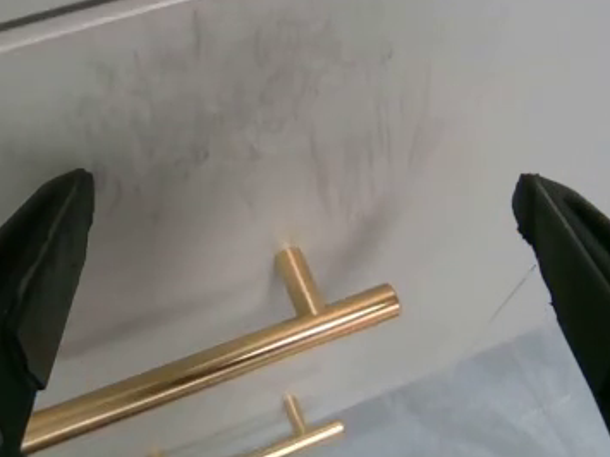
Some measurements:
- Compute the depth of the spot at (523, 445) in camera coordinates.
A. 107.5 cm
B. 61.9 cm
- B
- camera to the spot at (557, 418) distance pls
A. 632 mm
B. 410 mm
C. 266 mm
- A
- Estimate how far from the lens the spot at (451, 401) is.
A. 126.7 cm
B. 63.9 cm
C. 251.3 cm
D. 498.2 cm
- B
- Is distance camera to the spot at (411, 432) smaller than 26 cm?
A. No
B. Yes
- A
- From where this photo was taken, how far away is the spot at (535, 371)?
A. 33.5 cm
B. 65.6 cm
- B
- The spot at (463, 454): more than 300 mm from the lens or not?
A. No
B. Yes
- B
